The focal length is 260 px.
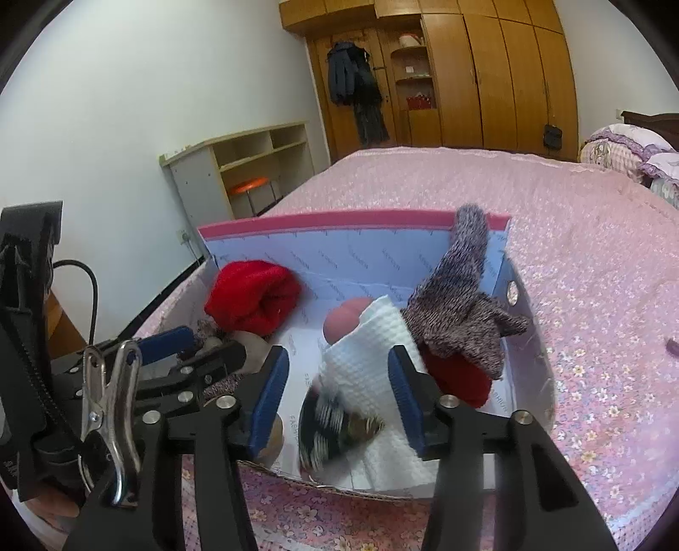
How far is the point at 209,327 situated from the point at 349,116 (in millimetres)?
3244

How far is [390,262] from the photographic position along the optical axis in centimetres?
20.4

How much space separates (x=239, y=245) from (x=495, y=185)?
1.868 feet

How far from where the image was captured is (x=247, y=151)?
56.68 inches

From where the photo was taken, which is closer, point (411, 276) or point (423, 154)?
point (411, 276)

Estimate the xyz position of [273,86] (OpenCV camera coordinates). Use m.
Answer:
(-0.592, -1.816, 1.838)

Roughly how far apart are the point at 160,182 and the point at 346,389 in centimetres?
147.6

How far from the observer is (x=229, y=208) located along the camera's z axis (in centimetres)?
118.1

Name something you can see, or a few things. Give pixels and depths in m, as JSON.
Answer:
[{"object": "white paper towel", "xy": [374, 352], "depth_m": 0.127}, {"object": "open cardboard box", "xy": [340, 223], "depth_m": 0.191}, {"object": "blurred striped dark cloth", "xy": [335, 424], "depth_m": 0.112}, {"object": "red plush cushion", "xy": [251, 303], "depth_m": 0.185}, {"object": "pink ball", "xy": [346, 322], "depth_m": 0.174}]

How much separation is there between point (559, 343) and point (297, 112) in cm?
286.2

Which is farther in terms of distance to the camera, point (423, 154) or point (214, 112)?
point (214, 112)

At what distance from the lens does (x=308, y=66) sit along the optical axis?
90.79 inches

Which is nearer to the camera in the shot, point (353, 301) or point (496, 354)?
point (496, 354)

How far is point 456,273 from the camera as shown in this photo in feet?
0.426

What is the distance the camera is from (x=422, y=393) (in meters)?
0.082

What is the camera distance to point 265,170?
1829mm

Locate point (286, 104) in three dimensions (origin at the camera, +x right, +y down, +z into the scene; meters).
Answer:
(-0.504, -1.747, 2.069)

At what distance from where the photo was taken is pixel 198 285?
0.764ft
